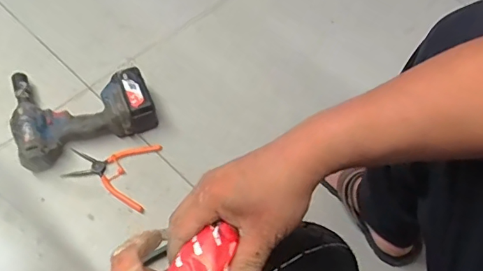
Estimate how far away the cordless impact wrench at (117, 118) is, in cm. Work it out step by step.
Edges: (10, 119), (158, 120)
Actual span across the line of sight: about 28.6 cm
Span in the image = sqrt((158 - 10)^2 + (120 - 119)^2) = 148 px
Focal length: about 480 px
Distance = focal length * actual span / span in the image = 480 * 28.6 / 148 = 92.8 cm
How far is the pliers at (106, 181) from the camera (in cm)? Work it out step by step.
Edges: (71, 148), (162, 148)
Actual span across the line of sight: about 16.8 cm
Span in the image = 162 - 71 = 91 px
Distance = focal length * actual span / span in the image = 480 * 16.8 / 91 = 88.6 cm
